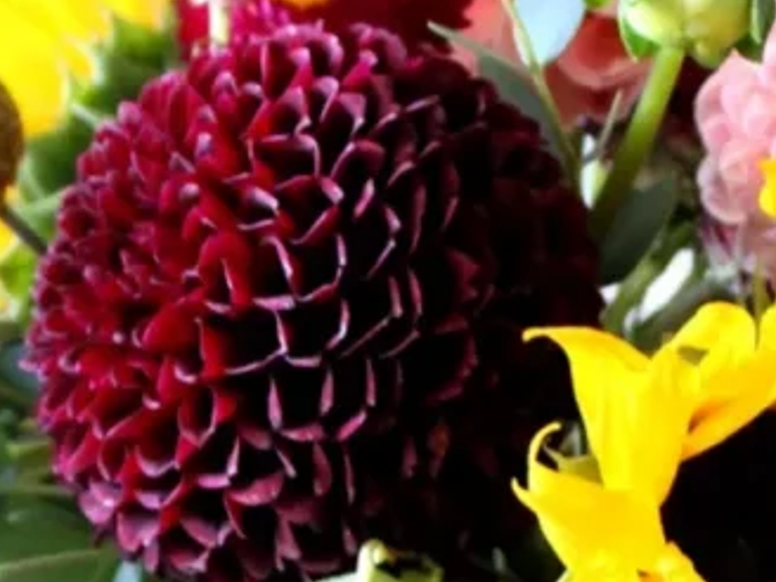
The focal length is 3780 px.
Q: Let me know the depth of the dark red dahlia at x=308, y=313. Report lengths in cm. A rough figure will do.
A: 60 cm
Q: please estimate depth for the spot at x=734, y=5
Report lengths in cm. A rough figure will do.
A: 61 cm
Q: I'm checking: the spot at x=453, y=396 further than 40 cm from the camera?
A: yes
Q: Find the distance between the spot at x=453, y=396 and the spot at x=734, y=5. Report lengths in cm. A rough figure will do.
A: 8 cm
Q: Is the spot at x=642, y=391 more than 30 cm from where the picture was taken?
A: yes
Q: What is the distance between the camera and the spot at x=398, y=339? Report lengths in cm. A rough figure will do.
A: 60 cm
